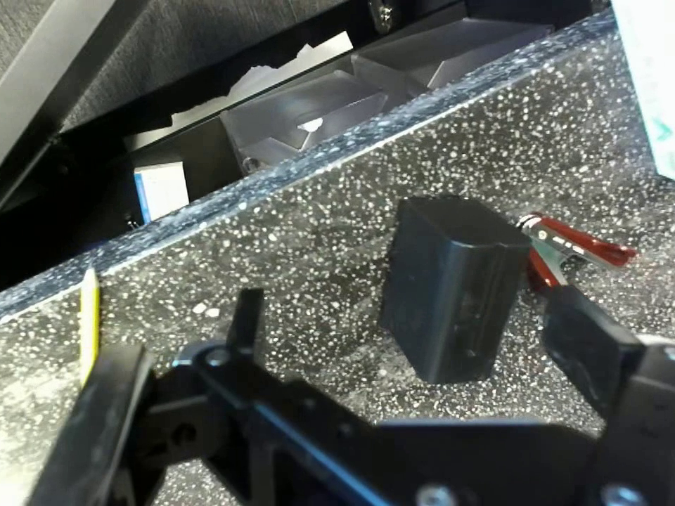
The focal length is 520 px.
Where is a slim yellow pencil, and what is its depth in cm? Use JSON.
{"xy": [88, 306], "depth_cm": 23.8}
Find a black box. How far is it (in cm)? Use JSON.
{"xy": [458, 247], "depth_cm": 21.4}
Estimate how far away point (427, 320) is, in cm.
23.5
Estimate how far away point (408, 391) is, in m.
0.317
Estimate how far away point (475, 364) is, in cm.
24.1
